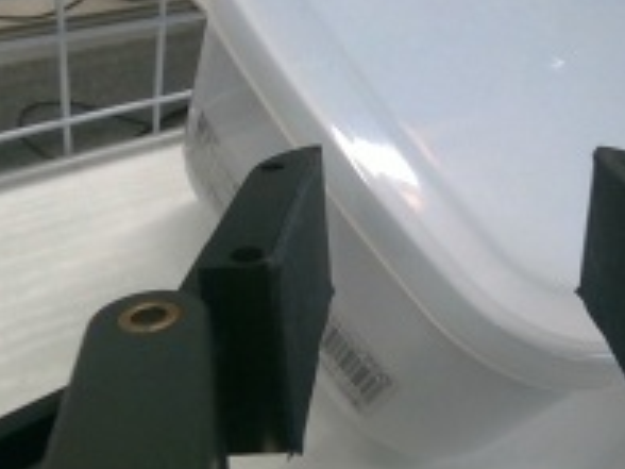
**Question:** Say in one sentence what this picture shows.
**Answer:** A pale plastic container with a lid sits on a white surface, seen between the dark jaws of a gripper.

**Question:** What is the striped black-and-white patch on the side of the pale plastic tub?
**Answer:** It looks like a barcode.

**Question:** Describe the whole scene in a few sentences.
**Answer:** A translucent whitish container with rounded corners and a smooth lid fills much of the view, resting on a white surface. Two dark gripper fingers reach in from the left and right. A white wire grid and a dark cable can be seen at the upper left.

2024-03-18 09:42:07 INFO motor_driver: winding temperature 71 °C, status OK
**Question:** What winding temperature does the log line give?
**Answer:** 71 °C

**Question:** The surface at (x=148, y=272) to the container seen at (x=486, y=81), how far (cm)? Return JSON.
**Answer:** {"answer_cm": 24.2}

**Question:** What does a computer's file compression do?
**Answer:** It makes files take up less storage space.

